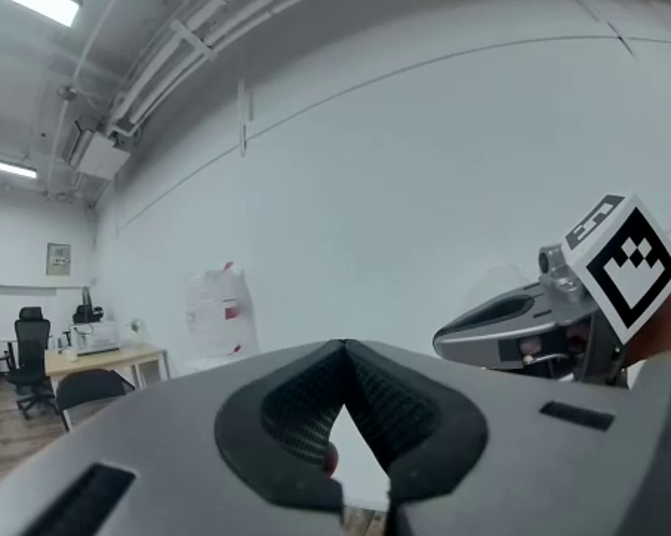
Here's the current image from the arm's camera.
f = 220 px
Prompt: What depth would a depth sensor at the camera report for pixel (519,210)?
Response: 688 millimeters.

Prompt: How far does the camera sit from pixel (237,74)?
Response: 1332 millimeters.

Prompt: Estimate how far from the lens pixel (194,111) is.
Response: 1572 millimeters.

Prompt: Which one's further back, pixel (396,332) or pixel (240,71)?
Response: Pixel (240,71).

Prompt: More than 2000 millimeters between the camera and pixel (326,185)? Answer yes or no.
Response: No.

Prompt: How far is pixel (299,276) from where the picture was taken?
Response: 1105 millimeters.

